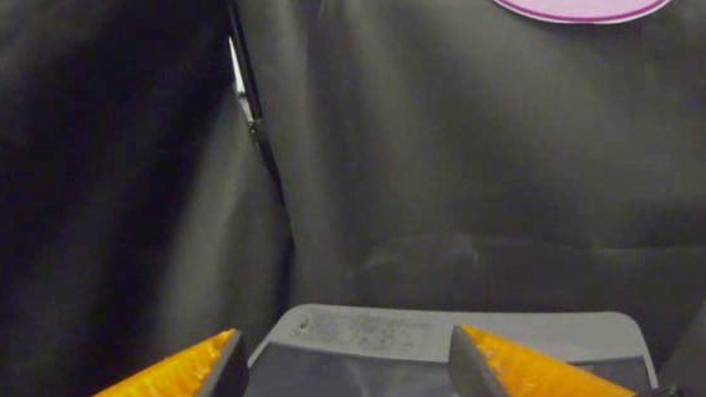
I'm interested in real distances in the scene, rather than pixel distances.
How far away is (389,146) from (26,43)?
0.916 ft

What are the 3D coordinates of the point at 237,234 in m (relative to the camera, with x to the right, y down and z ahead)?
(-0.099, 0.037, 0.348)

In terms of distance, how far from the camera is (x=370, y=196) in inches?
12.79

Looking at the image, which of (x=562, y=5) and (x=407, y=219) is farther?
(x=407, y=219)

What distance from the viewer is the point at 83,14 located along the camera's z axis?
21.7 centimetres

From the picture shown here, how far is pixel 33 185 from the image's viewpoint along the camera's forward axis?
239mm

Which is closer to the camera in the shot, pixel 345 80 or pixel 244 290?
pixel 345 80

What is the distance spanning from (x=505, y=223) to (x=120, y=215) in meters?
0.299

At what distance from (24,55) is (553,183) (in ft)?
1.280

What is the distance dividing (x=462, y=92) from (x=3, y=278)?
373 mm

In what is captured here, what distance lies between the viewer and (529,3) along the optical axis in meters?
0.222

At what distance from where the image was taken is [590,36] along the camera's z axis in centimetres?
22.1

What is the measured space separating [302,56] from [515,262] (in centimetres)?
24.8

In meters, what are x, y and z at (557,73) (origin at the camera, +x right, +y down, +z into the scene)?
(0.137, -0.093, 0.242)

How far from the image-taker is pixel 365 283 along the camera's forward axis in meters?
0.359

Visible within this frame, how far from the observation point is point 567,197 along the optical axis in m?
0.282

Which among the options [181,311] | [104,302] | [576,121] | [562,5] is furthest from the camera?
[181,311]

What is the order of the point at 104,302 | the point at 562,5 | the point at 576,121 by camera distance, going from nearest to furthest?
the point at 562,5 < the point at 576,121 < the point at 104,302

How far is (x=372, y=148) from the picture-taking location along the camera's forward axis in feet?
1.007

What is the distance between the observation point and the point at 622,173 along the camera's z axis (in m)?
0.260

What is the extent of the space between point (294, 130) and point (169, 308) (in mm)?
207

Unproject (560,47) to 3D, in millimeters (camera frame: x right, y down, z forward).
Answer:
(137, -111, 233)

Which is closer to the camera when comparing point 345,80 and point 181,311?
point 345,80
